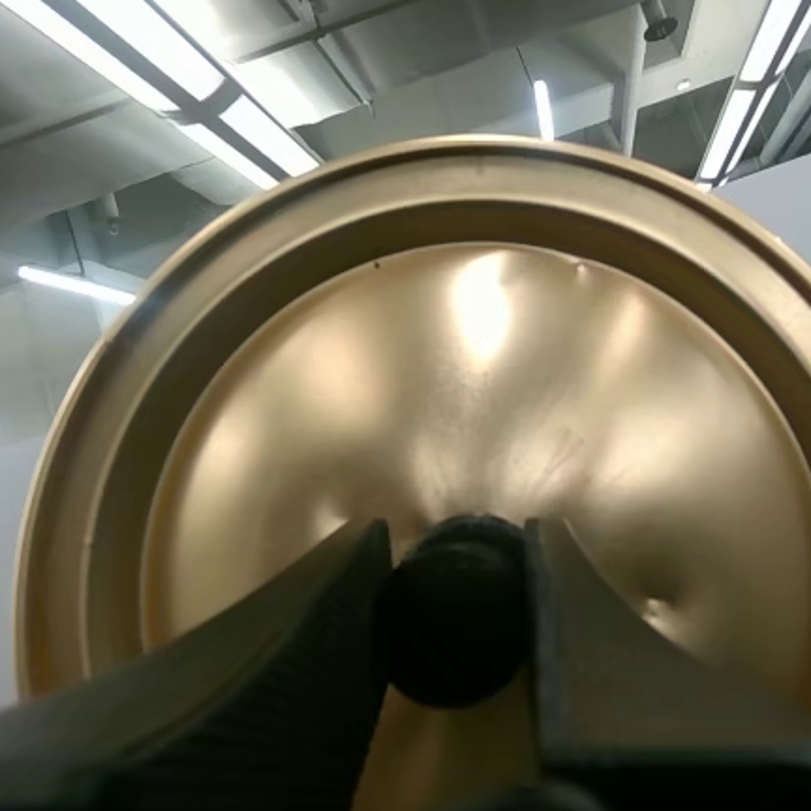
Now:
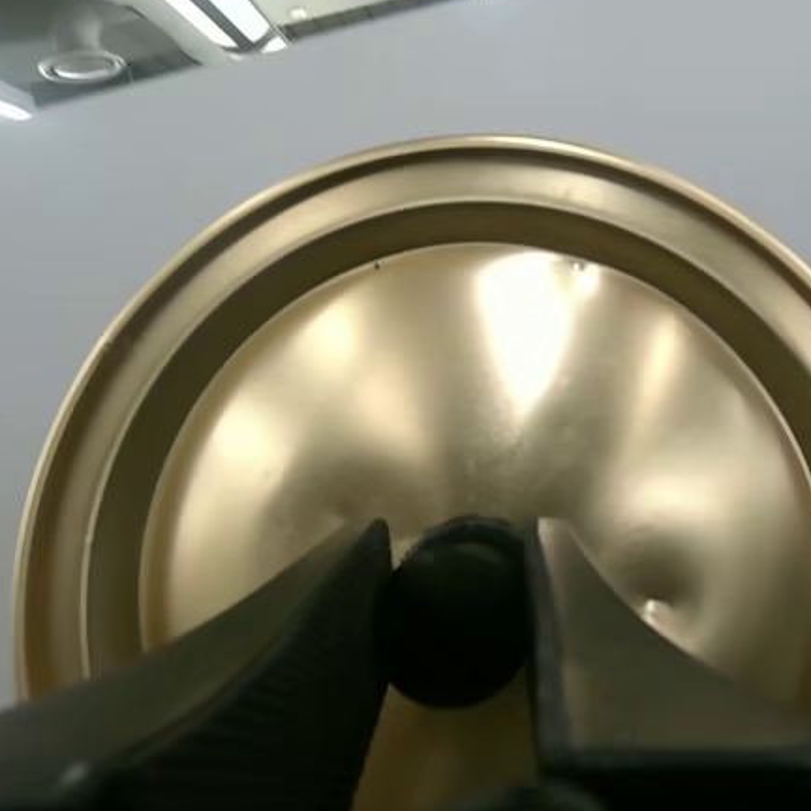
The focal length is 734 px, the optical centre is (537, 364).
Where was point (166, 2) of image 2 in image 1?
hidden
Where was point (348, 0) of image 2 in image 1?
hidden
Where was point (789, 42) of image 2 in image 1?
out of view
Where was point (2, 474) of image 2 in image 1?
hidden
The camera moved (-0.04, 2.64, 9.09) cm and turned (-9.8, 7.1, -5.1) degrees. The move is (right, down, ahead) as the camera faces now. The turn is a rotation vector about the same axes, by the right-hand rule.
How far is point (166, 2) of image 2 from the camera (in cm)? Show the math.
Same point in image 1: hidden, so can't triangulate
Depth ≈ 302.8 cm
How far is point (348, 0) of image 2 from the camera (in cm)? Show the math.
Same point in image 1: hidden, so can't triangulate
Depth ≈ 324.3 cm
